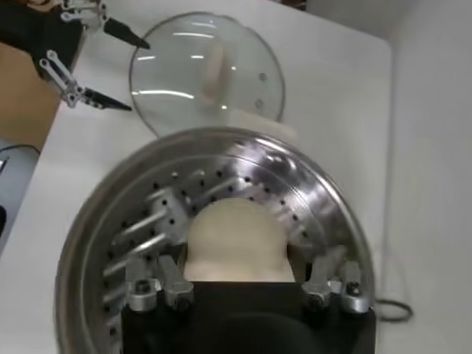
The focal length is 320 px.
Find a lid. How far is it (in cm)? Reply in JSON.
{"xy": [206, 76], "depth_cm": 50.0}
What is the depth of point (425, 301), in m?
0.462
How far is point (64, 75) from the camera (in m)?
0.370
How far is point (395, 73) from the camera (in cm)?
65.9
